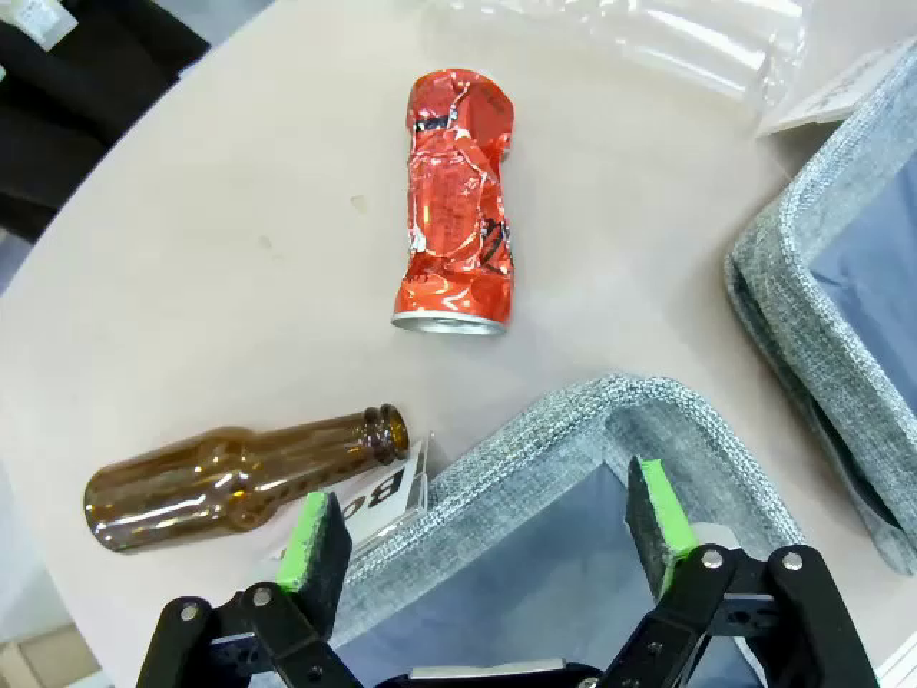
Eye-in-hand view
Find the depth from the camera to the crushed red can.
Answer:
About 21.9 cm.
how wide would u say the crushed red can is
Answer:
About 4.3 cm.
